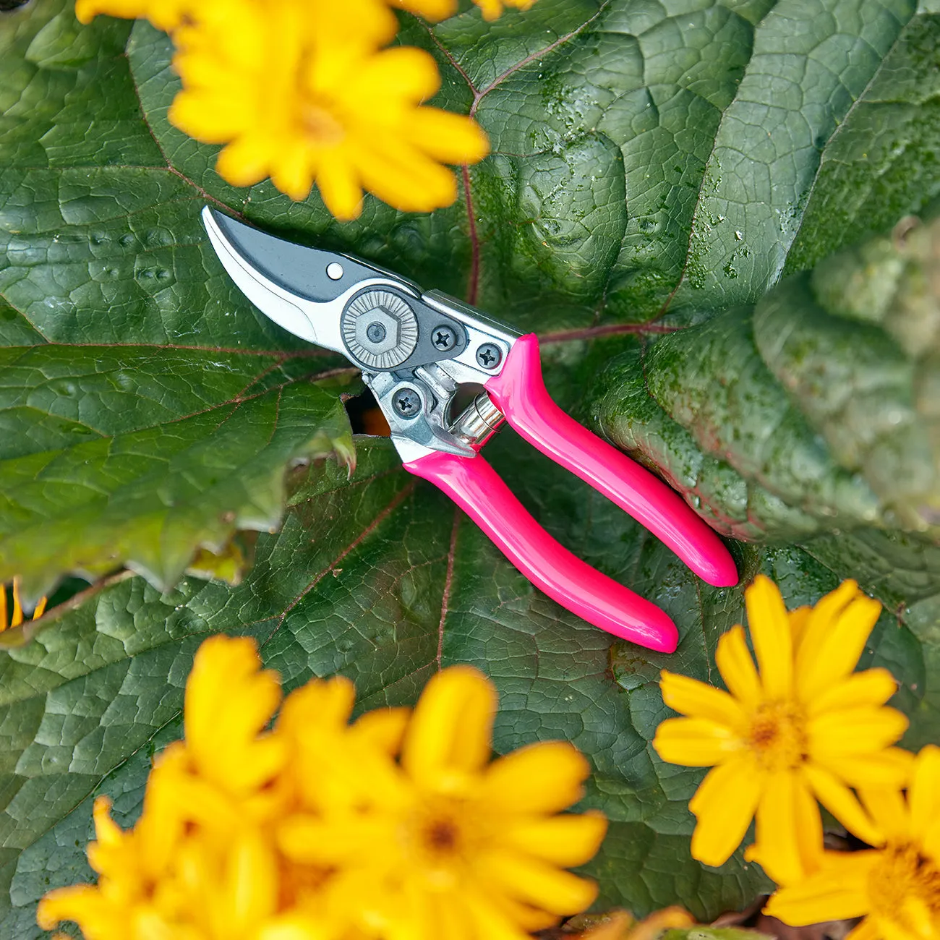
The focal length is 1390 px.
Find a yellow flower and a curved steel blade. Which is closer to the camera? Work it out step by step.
Yellow flower: pixel (786, 730), depth ≈ 35.8 cm
Curved steel blade: pixel (292, 278), depth ≈ 39.9 cm
Comparison: 35.8 < 39.9
Closer: yellow flower
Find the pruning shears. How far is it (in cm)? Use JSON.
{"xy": [447, 442], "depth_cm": 40.2}
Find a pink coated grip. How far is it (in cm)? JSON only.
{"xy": [544, 553], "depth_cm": 40.2}
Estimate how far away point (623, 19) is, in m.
0.390
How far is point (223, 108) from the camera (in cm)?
33.7
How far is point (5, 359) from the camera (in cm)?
39.7
